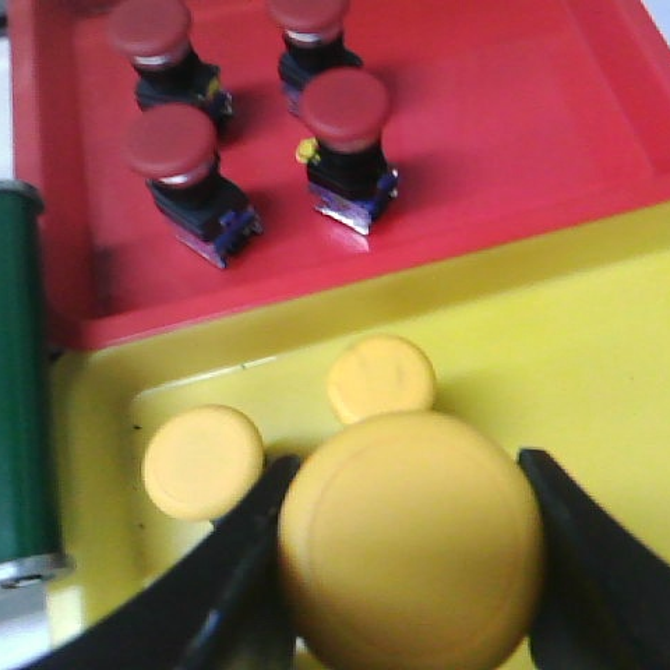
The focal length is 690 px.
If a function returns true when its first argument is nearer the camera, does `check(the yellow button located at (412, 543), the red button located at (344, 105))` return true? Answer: yes
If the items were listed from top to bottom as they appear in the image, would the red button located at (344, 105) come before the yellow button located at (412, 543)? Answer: yes
